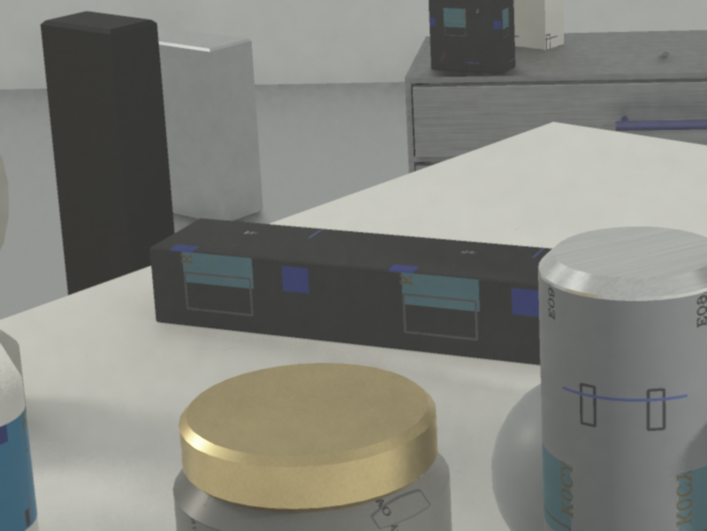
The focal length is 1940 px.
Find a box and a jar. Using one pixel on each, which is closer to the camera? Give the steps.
Box: pixel (352, 288), depth ≈ 84.2 cm
Jar: pixel (312, 453), depth ≈ 47.0 cm
Compare the depths: 47.0 < 84.2
Closer to the camera: jar
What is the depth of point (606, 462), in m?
0.519
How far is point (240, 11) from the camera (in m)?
4.368
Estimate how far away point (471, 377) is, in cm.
80.7
